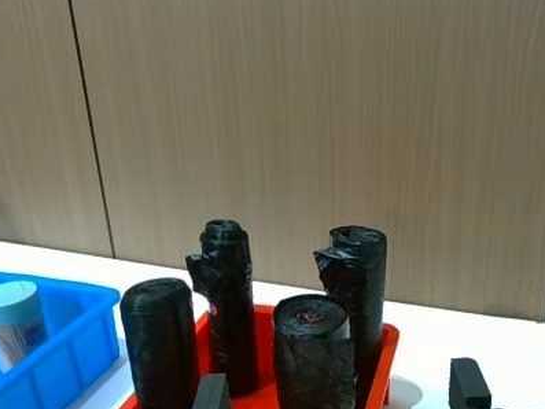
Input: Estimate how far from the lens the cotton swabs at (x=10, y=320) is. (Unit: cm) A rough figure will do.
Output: 51 cm
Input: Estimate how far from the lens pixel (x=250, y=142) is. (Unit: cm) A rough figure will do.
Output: 65 cm
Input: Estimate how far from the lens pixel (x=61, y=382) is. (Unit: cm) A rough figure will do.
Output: 49 cm
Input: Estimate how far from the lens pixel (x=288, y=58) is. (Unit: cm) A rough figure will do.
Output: 59 cm
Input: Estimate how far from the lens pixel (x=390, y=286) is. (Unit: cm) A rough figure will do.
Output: 64 cm
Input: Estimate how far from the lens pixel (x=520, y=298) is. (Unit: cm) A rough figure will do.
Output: 58 cm
